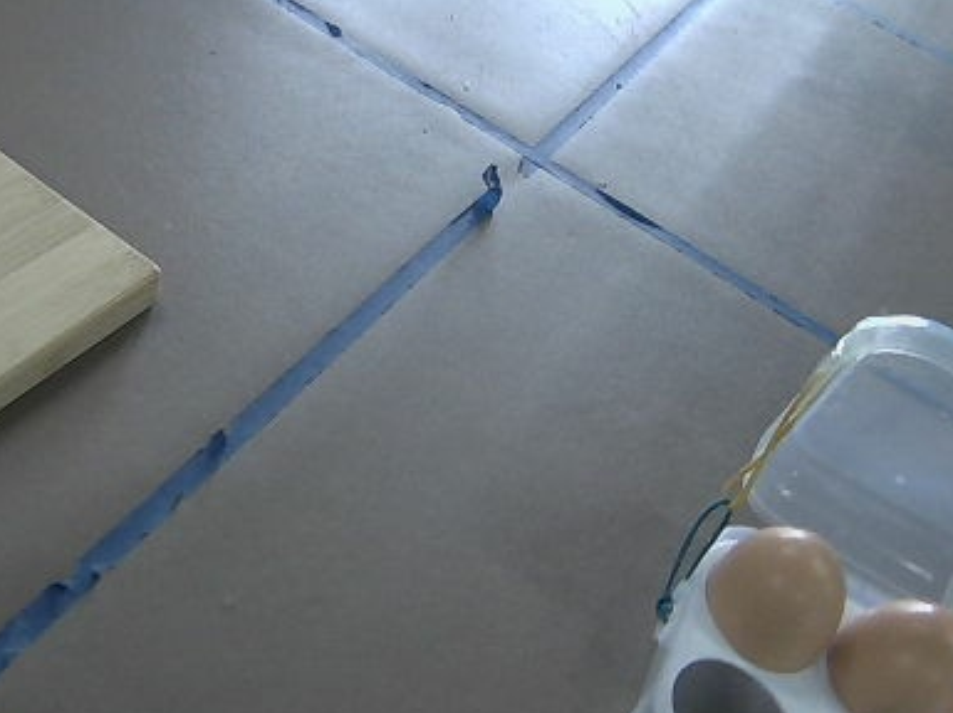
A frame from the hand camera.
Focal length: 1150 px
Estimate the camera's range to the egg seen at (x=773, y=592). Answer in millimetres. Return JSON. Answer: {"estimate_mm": 367}
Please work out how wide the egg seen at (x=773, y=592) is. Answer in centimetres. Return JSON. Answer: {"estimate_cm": 4.6}
